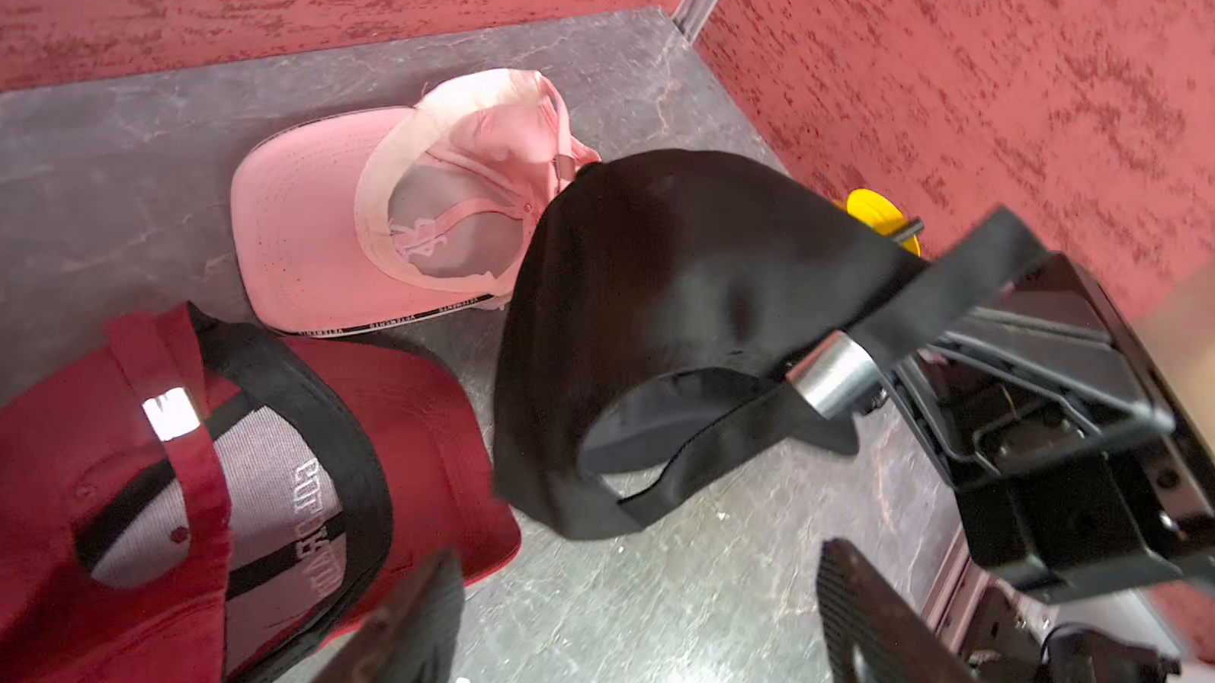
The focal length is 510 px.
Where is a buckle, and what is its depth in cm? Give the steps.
Pixel: (825, 374)
Opposite edges: (805, 401), (864, 349)
Size in pixels = sqrt((864 - 805)**2 + (401 - 349)**2) = 79 px
Real size ~ 2.1 cm
Distance from the camera = focal length * real size / size in pixels = 510 * 2.1 / 79 = 13.6 cm
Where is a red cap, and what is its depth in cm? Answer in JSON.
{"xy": [32, 536], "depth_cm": 21.5}
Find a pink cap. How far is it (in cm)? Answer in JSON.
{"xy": [309, 235], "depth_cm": 37.6}
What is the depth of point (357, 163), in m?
0.395
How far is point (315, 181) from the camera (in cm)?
38.1
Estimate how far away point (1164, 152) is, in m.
0.481
